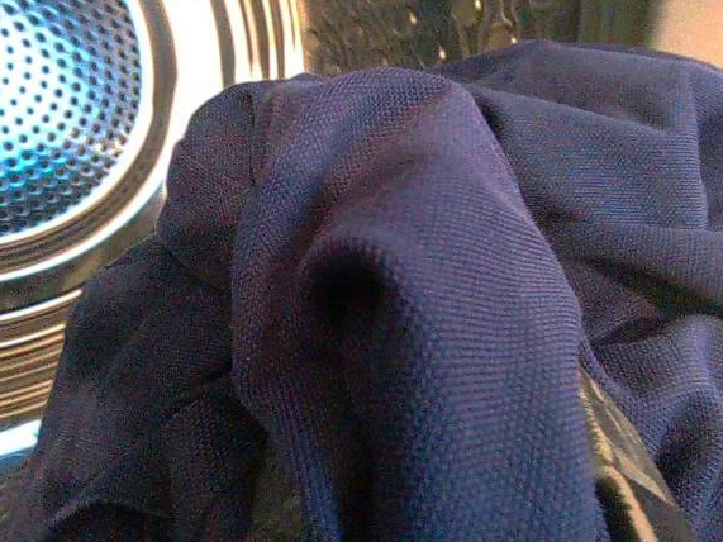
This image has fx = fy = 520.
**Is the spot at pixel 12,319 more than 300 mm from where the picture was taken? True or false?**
True

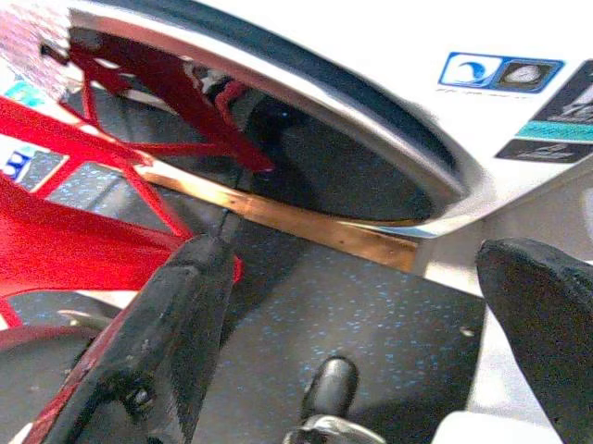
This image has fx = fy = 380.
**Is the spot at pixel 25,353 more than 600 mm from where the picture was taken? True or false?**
False

